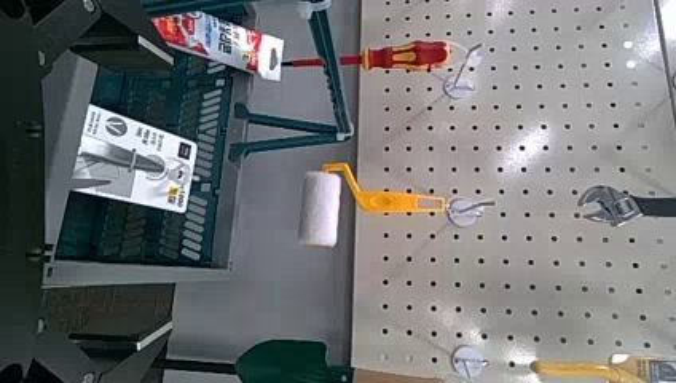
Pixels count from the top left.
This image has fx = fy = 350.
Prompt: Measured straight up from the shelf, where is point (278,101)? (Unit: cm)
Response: 0.0

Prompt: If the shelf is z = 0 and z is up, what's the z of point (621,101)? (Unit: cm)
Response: 2.9

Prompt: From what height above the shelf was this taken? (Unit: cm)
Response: 47.4

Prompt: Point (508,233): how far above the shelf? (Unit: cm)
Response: 2.9

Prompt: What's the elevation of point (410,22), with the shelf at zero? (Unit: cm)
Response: 2.9

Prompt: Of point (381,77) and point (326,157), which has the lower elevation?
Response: point (326,157)

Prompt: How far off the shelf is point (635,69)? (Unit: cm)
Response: 2.9

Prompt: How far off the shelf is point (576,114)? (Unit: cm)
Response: 3.0

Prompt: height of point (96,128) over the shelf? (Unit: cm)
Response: 24.9

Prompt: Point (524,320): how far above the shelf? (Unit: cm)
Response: 2.8

